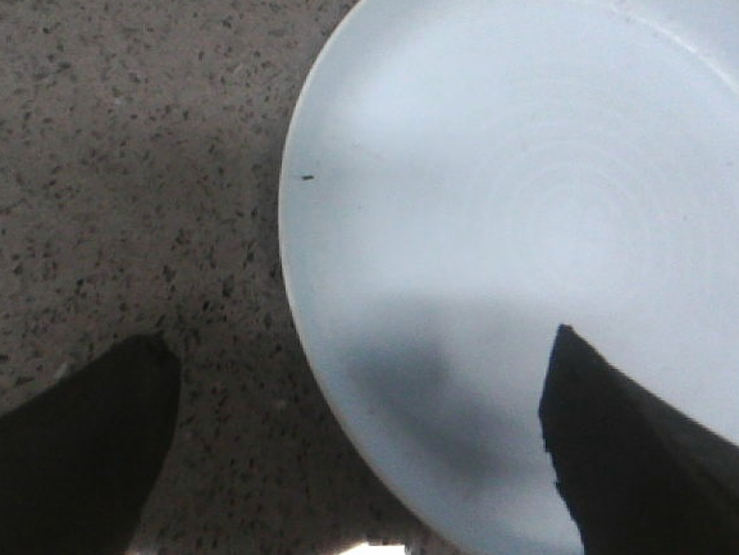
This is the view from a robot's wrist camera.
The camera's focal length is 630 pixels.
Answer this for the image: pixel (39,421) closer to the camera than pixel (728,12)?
Yes
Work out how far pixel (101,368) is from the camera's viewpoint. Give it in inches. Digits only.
3.8
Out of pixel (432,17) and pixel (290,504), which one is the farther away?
pixel (432,17)
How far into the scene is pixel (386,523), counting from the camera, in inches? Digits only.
6.7
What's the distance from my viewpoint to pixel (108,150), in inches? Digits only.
6.7
